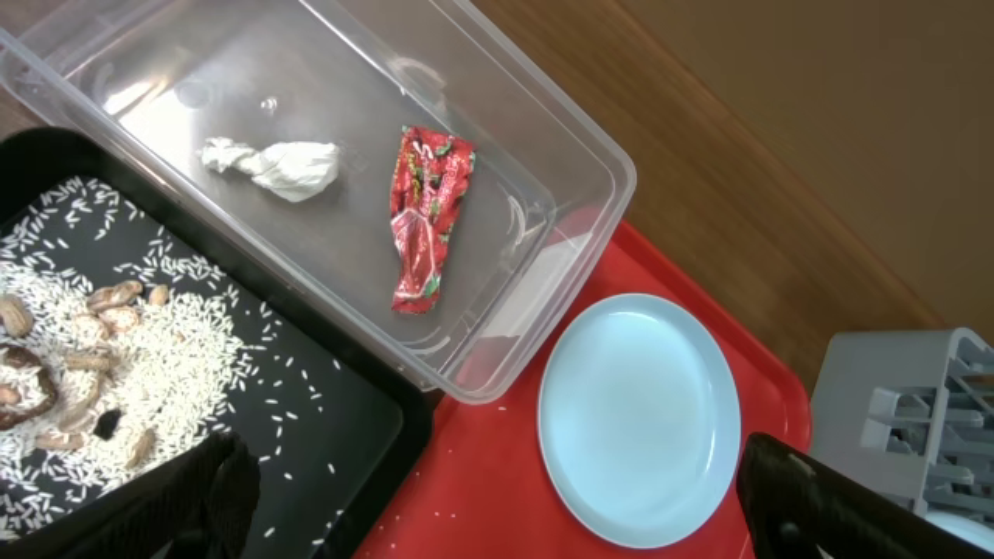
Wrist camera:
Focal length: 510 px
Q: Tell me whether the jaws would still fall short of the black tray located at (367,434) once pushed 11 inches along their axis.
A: no
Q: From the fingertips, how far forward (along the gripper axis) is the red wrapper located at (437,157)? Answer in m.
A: 0.294 meters
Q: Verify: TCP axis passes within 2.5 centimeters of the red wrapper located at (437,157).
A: no
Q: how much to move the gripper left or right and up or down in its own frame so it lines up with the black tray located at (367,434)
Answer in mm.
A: left by 82 millimeters; down by 155 millimeters
